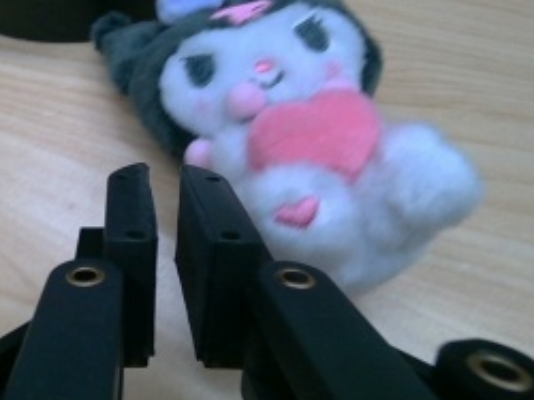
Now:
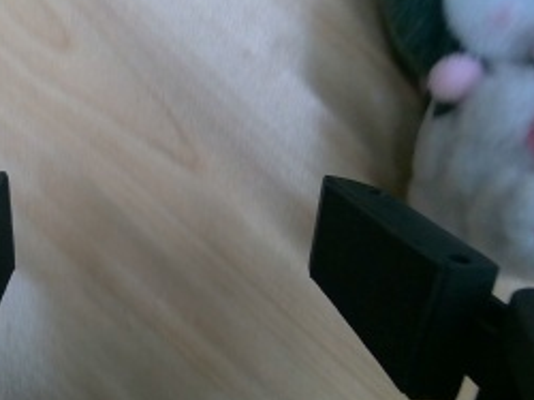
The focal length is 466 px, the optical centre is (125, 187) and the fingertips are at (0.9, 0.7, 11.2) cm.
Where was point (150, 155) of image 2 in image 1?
out of view
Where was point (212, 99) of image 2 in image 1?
[47, 244]
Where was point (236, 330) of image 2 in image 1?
out of view
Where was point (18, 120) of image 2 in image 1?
out of view
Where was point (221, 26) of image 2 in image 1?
[47, 191]
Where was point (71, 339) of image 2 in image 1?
out of view
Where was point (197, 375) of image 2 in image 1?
out of view
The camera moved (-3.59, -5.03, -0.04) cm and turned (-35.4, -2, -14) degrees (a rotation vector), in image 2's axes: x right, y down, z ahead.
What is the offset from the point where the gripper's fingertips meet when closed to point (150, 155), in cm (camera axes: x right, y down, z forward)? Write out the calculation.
Match in image 1: out of view, so can't triangulate
Depth ≈ 12.8 cm
Right of the camera = (x − centre x) × depth ÷ focal length = (150 − 125) × 12.8 ÷ 466 = 0.7 cm
Down from the camera = (y − centre y) × depth ÷ focal length = (155 − 187) × 12.8 ÷ 466 = -0.9 cm
From the fingertips = (right, down, depth) − fingertips = (0.7, -0.9, 12.8) − (0.9, 0.7, 11.2) = (-0.2, -1.6, 1.6) cm
Between the fingers? no
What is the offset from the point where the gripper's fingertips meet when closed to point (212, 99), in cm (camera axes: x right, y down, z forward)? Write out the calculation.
Match in image 1: (47, 244)
Lens distortion: small
With the camera's turn undone = (47, 244) rotated by (35.4, 2, 14) degrees = (81, -85)
Disparity in y = -85 − 99 = -184 px
Pixels from centre = -85 − 187 = -272 px
Depth = (focal length × move down − pixels from centre × move ahead) ÷ disparity = (466 × (-5.03) − (-272) × (-0.04)) ÷ (-184) = (-2343.98 − 10.88) ÷ (-184) = -2354.86 ÷ (-184) = 12.8 cm
Right of the camera = (x − centre x) × depth ÷ focal length = (212 − 125) × 12.8 ÷ 466 = 2.4 cm
Down from the camera = (y − centre y) × depth ÷ focal length = (99 − 187) × 12.8 ÷ 466 = -2.4 cm
From the fingertips = (right, down, depth) − fingertips = (2.4, -2.4, 12.8) − (0.9, 0.7, 11.2) = (1.5, -3.1, 1.6) cm
Between the fingers? no
